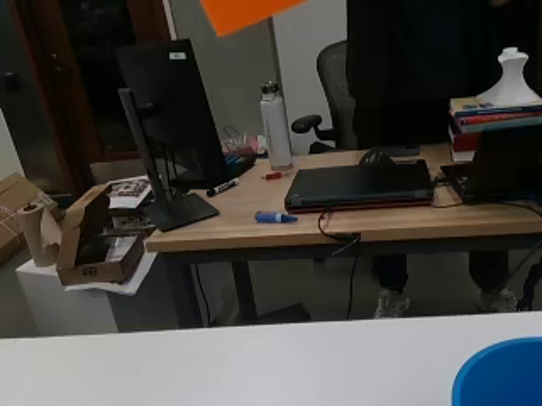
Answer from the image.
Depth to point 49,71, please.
Its depth is about 3.63 m.
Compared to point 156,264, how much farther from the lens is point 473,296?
0.40 m.
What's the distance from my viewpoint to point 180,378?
Depth: 0.64 m.
